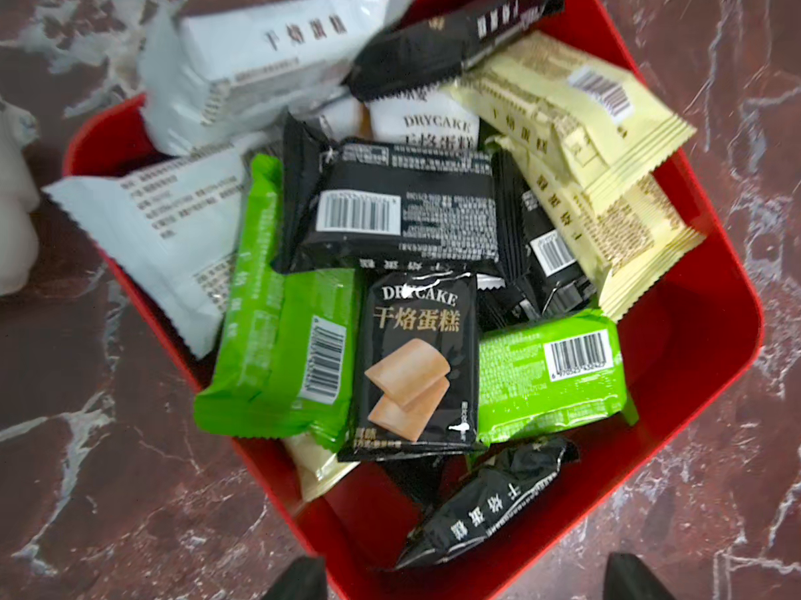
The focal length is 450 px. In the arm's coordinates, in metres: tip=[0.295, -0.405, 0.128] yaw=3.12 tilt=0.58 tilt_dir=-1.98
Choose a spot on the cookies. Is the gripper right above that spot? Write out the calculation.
Cookies: at (417, 366)
Where the gripper would land: (407, 463)
Offset right in the image ≈ -0.001 m
Offset up in the image ≈ 0.039 m
Image right, in the arm's axes = (cos(yaw), sin(yaw)) = (cos(3.12), sin(3.12)) = (-1.000, 0.022)
Image up, in the arm's axes = (-sin(yaw), cos(yaw)) = (-0.022, -1.000)
Move = offset right × image right + offset up × image up = -0.001 × (-1.000, 0.022) + 0.039 × (-0.022, -1.000) = (0.000, -0.039) m
Target = tip + move = (0.295, -0.405) + (0.000, -0.039) = (0.295, -0.444) m
Length of the move = √(0.000² + (-0.039)²) = 0.039 m
Lined up (within 0.02 m)? 0.039 ≥ 0.02, so no
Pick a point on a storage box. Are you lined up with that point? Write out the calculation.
Storage box: at (718, 366)
Where the gripper would land: (407, 463)
Offset right in the image ≈ 0.124 m
Offset up in the image ≈ 0.038 m
Image right, in the arm's axes = (cos(yaw), sin(yaw)) = (cos(3.12), sin(3.12)) = (-1.000, 0.022)
Image up, in the arm's axes = (-sin(yaw), cos(yaw)) = (-0.022, -1.000)
Move = offset right × image right + offset up × image up = 0.124 × (-1.000, 0.022) + 0.038 × (-0.022, -1.000) = (-0.125, -0.035) m
Target = tip + move = (0.295, -0.405) + (-0.125, -0.035) = (0.170, -0.440) m
Length of the move = √((-0.125)² + (-0.035)²) = 0.130 m
Lined up (within 0.02 m)? 0.130 ≥ 0.02, so no
